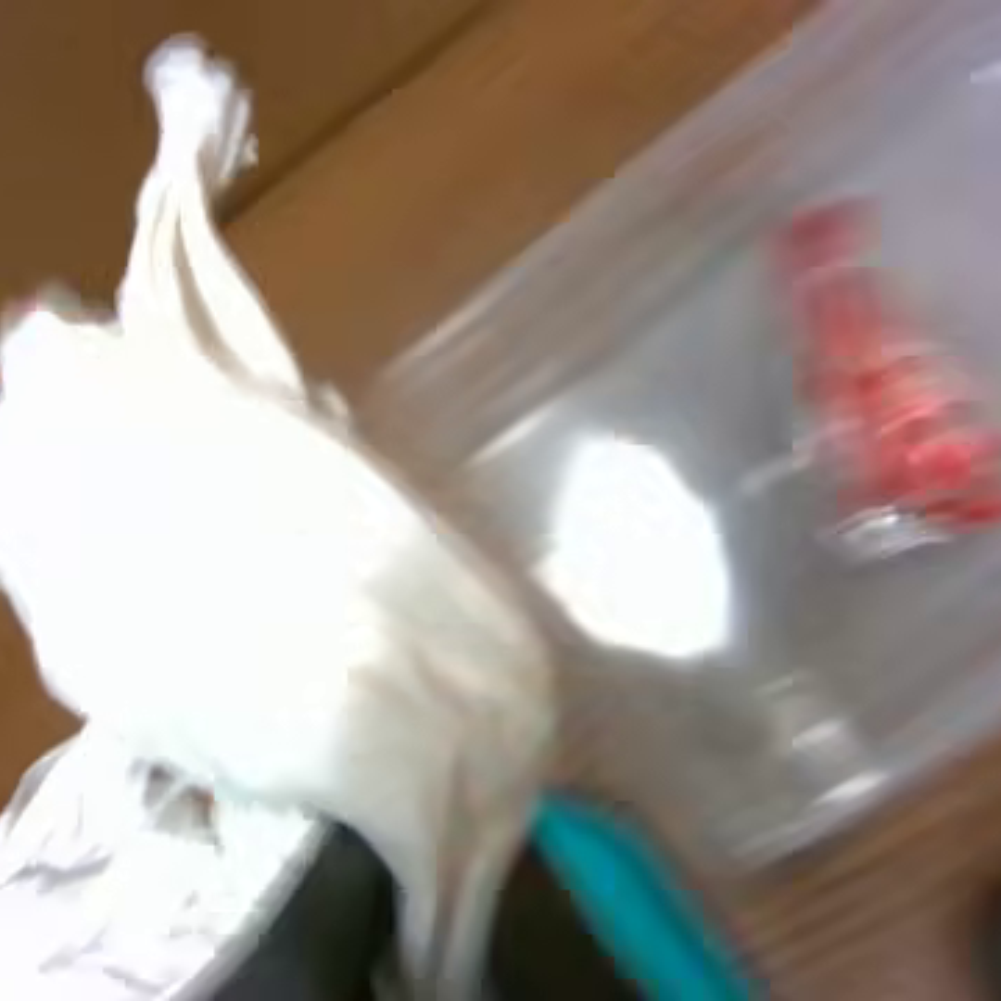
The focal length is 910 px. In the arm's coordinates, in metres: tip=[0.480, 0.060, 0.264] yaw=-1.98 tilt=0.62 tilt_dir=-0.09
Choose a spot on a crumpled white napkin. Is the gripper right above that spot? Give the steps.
Crumpled white napkin: pixel (243, 601)
Spot straight below the gripper: (583, 689)
Gap right in the picture ≈ -0.012 m
Gap up in the picture ≈ 0.023 m
Picture right, in the arm's axes = (cos(yaw), sin(yaw)) = (cos(-1.98), sin(-1.98)) = (-0.398, -0.917)
Picture up, in the arm's axes = (-sin(yaw), cos(yaw)) = (0.917, -0.398)
Move = gap right × picture right + gap up × picture up = -0.012 × (-0.398, -0.917) + 0.023 × (0.917, -0.398) = (0.026, 0.002) m
New position = tip + move = (0.480, 0.060) + (0.026, 0.002) = (0.506, 0.062) m
Distance to move = √(0.026² + 0.002²) = 0.026 m
Lined up (within 0.02 m)? 0.026 ≥ 0.02, so no
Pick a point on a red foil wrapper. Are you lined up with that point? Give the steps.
Red foil wrapper: pixel (893, 418)
Spot straight below the gripper: (583, 689)
Gap right in the picture ≈ 0.120 m
Gap up in the picture ≈ 0.103 m
Picture right, in the arm's axes = (cos(yaw), sin(yaw)) = (cos(-1.98), sin(-1.98)) = (-0.398, -0.917)
Picture up, in the arm's axes = (-sin(yaw), cos(yaw)) = (0.917, -0.398)
Move = gap right × picture right + gap up × picture up = 0.120 × (-0.398, -0.917) + 0.103 × (0.917, -0.398) = (0.047, -0.151) m
New position = tip + move = (0.480, 0.060) + (0.047, -0.151) = (0.527, -0.091) m
Distance to move = √(0.047² + (-0.151)²) = 0.158 m
Lined up (within 0.02 m)? 0.158 ≥ 0.02, so no
